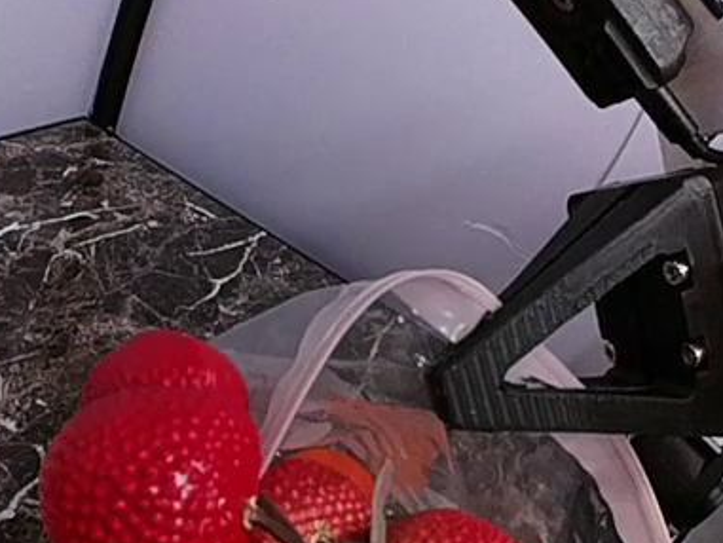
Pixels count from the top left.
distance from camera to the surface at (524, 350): 14.5 cm
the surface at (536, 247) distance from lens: 68.2 cm
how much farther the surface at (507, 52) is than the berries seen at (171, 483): 53.9 cm
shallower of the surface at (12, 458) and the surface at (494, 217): The surface at (12, 458)
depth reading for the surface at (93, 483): 8.8 cm
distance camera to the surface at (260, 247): 68.9 cm
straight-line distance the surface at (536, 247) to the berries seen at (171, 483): 63.4 cm
